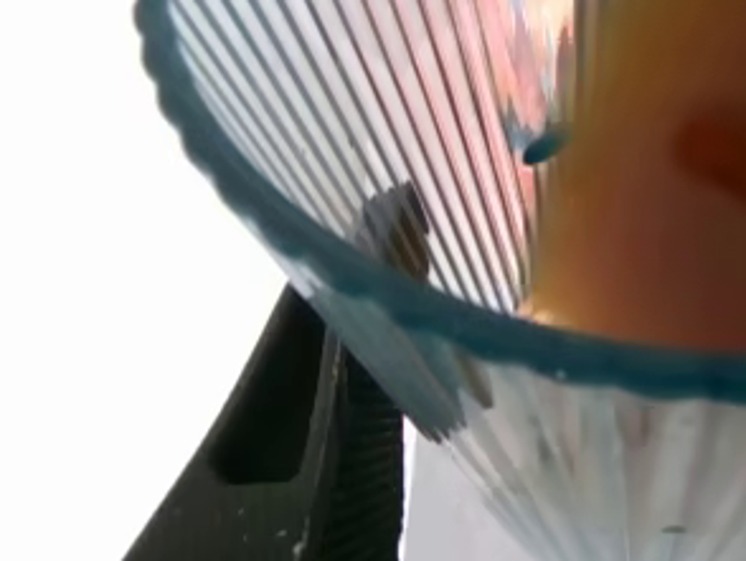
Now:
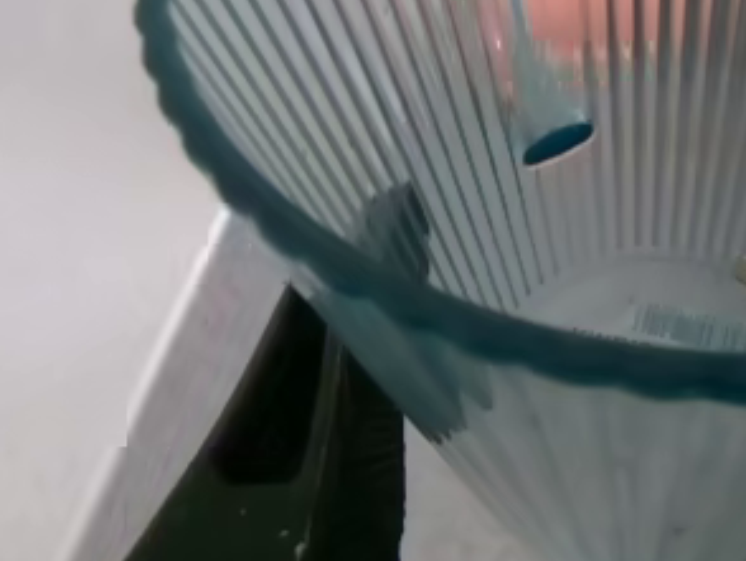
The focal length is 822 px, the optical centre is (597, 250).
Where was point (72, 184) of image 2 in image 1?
hidden
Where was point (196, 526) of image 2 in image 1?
on the gripper
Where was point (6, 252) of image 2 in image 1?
hidden
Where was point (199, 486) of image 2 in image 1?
on the gripper
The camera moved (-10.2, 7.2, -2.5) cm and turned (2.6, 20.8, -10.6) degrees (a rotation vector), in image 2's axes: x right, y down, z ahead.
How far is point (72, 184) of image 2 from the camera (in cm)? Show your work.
In image 1: hidden, so can't triangulate
Estimated depth ≈ 44.5 cm
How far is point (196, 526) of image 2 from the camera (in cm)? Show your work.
In image 1: it moves with the camera, so can't triangulate
Estimated depth ≈ 7.2 cm
